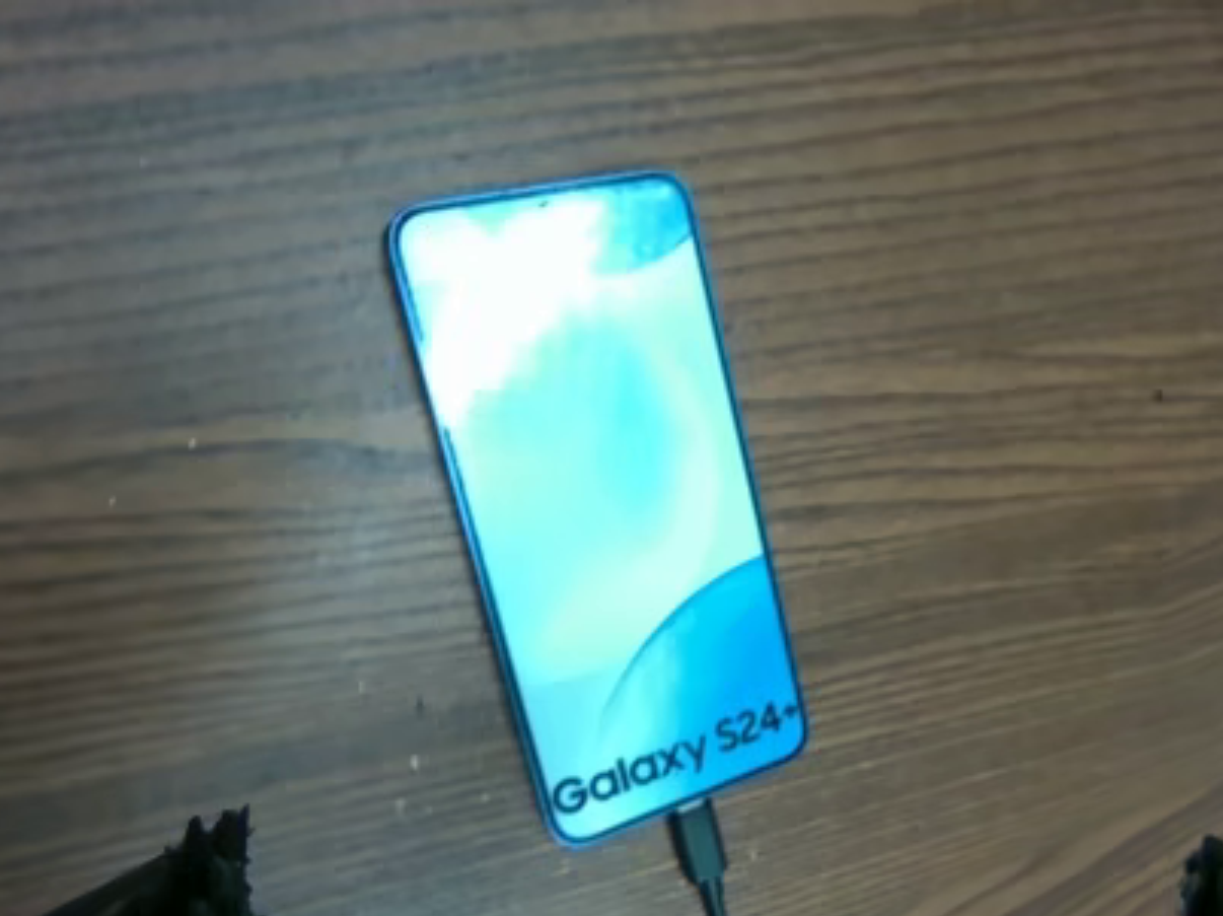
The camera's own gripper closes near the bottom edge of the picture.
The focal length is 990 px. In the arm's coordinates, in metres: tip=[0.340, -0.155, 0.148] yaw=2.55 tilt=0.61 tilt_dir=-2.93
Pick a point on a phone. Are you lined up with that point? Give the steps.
Phone: at (552, 278)
Going straight down, the gripper lands at: (435, 666)
Gap right in the picture ≈ 0.025 m
Gap up in the picture ≈ 0.093 m
Picture right, in the arm's axes = (cos(yaw), sin(yaw)) = (cos(2.55), sin(2.55)) = (-0.830, 0.558)
Picture up, in the arm's axes = (-sin(yaw), cos(yaw)) = (-0.558, -0.830)
Move = gap right × picture right + gap up × picture up = 0.025 × (-0.830, 0.558) + 0.093 × (-0.558, -0.830) = (-0.073, -0.063) m
Goal = tip + move = (0.340, -0.155) + (-0.073, -0.063) = (0.267, -0.218) m
Distance to move = √((-0.073)² + (-0.063)²) = 0.096 m
Lined up (within 0.02 m)? 0.096 ≥ 0.02, so no
